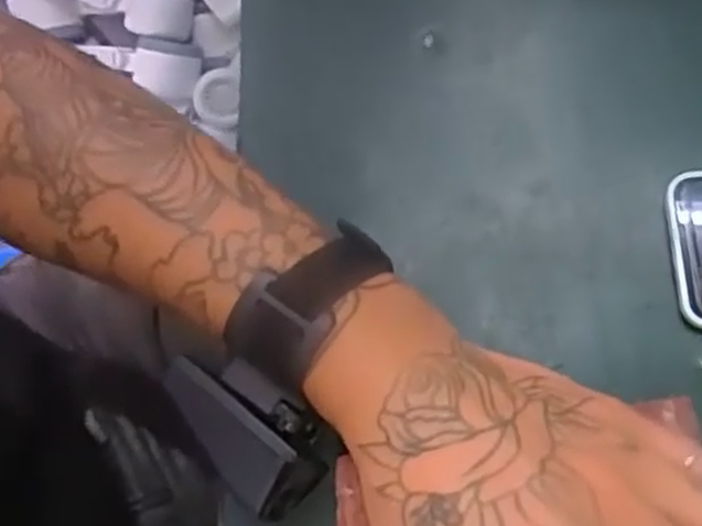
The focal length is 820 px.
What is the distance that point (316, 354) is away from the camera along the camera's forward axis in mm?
296

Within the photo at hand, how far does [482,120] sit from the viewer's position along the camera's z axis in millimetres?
386

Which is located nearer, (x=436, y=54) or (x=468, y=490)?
(x=468, y=490)

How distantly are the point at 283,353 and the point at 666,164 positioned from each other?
194 mm

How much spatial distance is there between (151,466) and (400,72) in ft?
0.893

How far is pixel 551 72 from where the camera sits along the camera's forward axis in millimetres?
385

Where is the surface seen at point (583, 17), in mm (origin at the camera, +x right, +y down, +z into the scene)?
(116, -122, 387)

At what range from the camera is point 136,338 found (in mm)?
532

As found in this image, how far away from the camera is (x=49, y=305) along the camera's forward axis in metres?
0.539

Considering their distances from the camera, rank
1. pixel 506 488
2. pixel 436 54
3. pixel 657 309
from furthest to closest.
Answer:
pixel 436 54, pixel 657 309, pixel 506 488

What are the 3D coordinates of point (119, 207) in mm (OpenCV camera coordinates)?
(-81, -21, 320)

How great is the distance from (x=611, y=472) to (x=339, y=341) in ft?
0.336

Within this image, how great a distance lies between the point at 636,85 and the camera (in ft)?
1.224

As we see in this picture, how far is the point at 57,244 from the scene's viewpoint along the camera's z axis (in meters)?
0.334

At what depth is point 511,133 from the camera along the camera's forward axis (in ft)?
1.254

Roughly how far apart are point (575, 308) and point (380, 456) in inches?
5.02

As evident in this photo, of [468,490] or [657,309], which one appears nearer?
[468,490]

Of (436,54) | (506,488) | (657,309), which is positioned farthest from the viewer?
(436,54)

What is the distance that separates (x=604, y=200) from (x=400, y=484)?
0.553 feet

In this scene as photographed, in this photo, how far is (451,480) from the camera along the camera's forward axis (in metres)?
0.268

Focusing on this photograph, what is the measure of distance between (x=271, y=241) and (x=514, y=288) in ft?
0.388

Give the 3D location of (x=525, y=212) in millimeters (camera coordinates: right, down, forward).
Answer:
(82, -23, 374)

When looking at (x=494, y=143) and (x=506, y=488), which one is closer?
(x=506, y=488)
